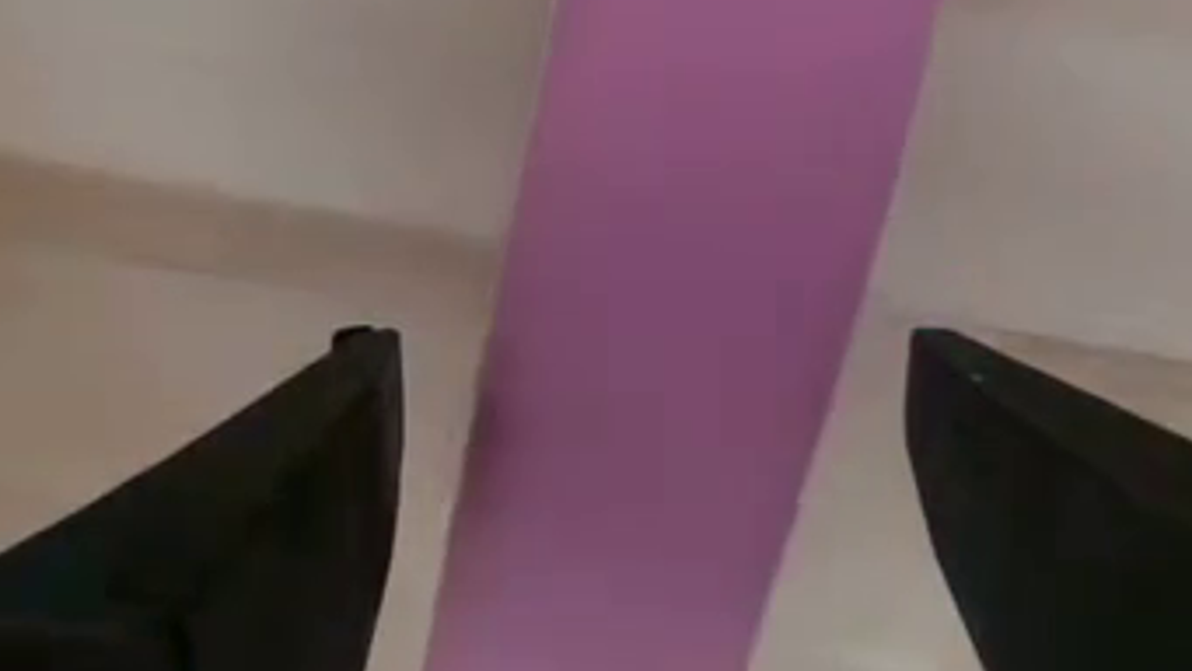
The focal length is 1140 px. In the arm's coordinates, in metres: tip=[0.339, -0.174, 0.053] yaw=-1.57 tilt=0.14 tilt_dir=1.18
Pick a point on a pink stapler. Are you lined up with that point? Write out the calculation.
Pink stapler: pixel (728, 78)
Going straight down, the gripper lands at: (666, 389)
Gap right in the image ≈ 0.005 m
Gap up in the image ≈ 0.031 m
Image right, in the arm's axes = (cos(yaw), sin(yaw)) = (cos(-1.57), sin(-1.57)) = (0.001, -1.000)
Image up, in the arm's axes = (-sin(yaw), cos(yaw)) = (1.000, 0.001)
Move = gap right × image right + gap up × image up = 0.005 × (0.001, -1.000) + 0.031 × (1.000, 0.001) = (0.031, -0.005) m
Goal = tip + move = (0.339, -0.174) + (0.031, -0.005) = (0.370, -0.179) m
Distance to move = √(0.031² + (-0.005)²) = 0.031 m
Lined up (within 0.02 m)? 0.031 ≥ 0.02, so no
